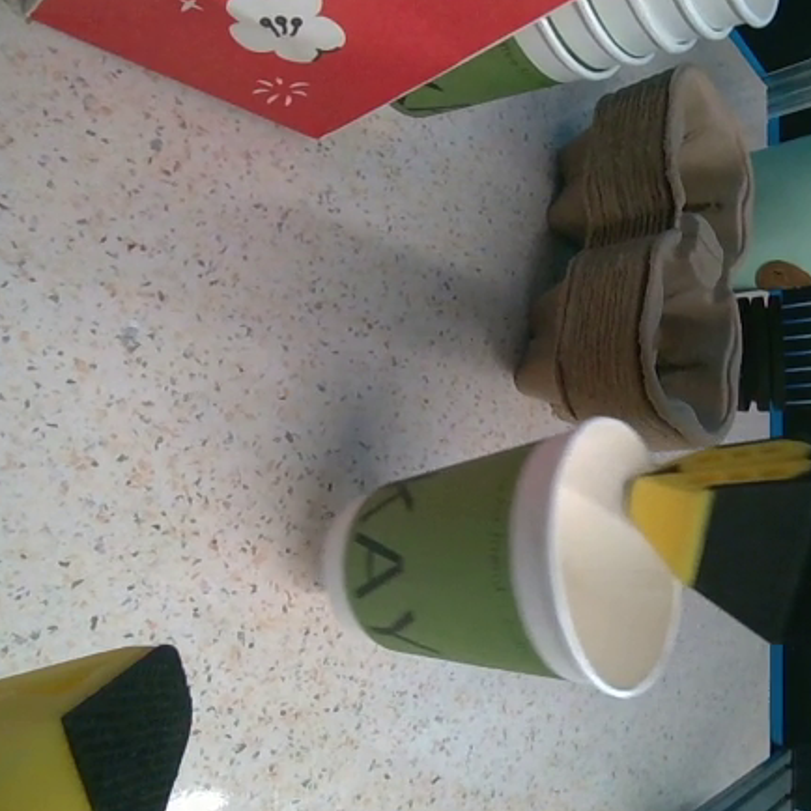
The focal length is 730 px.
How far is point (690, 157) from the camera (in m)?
0.448
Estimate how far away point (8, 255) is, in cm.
22.0
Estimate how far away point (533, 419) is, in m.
0.427
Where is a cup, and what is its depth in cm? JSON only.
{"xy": [505, 561], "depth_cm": 21.2}
